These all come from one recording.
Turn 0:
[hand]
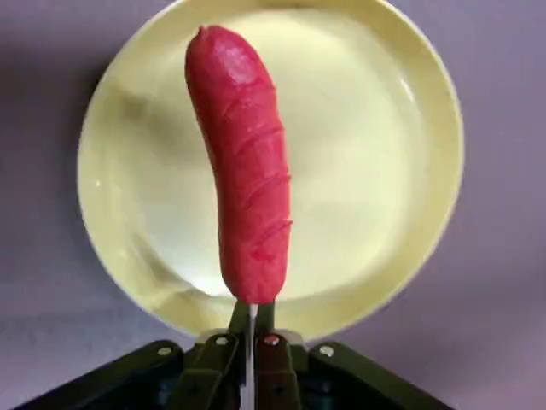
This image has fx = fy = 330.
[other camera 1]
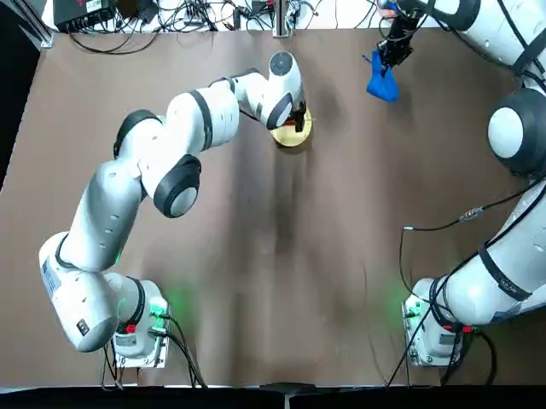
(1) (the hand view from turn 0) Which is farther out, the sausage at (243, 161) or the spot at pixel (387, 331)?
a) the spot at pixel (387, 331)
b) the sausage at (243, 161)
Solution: a
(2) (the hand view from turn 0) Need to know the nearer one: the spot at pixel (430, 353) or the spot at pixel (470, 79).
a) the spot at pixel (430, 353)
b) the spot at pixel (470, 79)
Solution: b
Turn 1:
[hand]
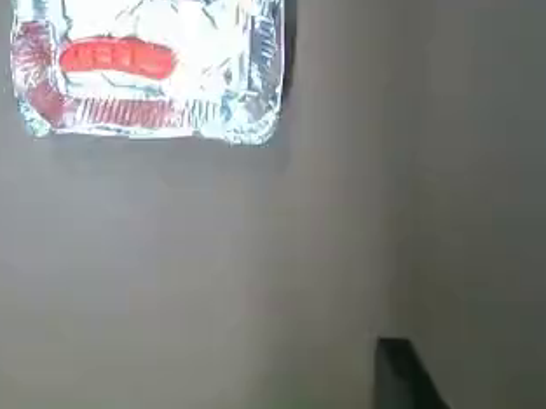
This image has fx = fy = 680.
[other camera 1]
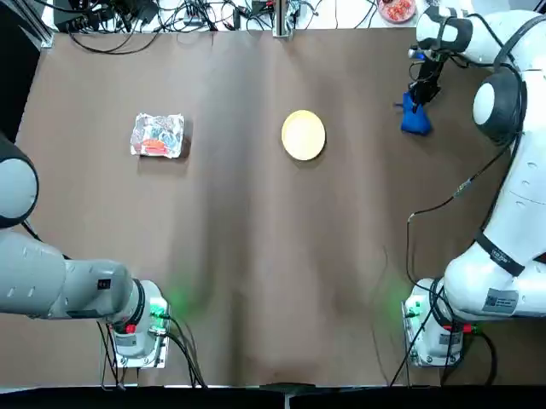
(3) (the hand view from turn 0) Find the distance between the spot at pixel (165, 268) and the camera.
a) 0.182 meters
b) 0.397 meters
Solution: a
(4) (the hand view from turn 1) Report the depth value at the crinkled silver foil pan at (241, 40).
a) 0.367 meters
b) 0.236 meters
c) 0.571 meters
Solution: c
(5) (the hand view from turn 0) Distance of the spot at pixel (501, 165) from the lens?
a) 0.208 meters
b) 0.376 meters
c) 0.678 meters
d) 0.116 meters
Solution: a
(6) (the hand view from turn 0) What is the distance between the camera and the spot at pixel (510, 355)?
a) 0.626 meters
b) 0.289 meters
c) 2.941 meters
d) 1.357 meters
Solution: b
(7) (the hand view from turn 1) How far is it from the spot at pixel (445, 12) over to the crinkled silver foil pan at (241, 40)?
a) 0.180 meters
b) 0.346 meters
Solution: a
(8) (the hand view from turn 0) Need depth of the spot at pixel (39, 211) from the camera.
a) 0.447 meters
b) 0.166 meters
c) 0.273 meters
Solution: b
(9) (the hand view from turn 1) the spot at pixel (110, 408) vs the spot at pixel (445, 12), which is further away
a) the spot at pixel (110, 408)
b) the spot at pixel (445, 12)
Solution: a
